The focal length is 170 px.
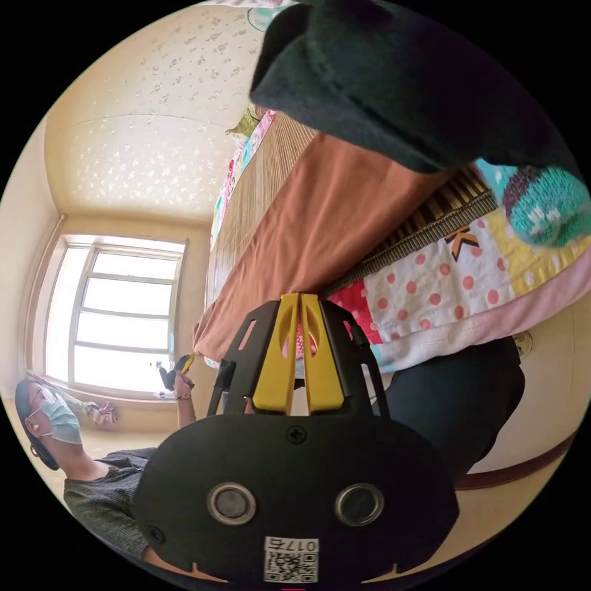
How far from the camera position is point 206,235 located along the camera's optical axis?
2026mm

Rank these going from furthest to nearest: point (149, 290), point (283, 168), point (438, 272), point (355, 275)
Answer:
point (149, 290), point (283, 168), point (355, 275), point (438, 272)

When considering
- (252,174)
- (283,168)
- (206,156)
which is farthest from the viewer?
(206,156)

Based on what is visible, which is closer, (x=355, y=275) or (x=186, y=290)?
(x=355, y=275)

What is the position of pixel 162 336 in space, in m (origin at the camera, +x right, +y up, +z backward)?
(-1.496, -0.445, -1.584)

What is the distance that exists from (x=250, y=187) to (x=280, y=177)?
0.306 meters

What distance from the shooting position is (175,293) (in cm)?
171.1

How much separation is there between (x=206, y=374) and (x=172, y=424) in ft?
2.289

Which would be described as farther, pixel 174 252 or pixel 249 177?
pixel 174 252

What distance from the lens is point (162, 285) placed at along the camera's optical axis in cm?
176.3

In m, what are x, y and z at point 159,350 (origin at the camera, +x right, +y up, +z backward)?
(-1.489, -0.591, -1.505)

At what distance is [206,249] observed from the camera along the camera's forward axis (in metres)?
1.997

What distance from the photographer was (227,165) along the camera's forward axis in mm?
1330

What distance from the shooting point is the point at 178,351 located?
1528 mm

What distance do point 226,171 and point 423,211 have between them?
1896 millimetres

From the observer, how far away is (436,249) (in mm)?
106

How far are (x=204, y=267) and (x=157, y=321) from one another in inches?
33.61

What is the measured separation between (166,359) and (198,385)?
468 millimetres

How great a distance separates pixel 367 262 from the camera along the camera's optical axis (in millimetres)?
155

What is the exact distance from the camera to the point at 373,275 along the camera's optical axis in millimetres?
150

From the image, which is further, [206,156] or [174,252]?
[174,252]

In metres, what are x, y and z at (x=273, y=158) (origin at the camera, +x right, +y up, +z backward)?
(-0.067, 0.421, -0.438)

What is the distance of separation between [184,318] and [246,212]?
1.597m
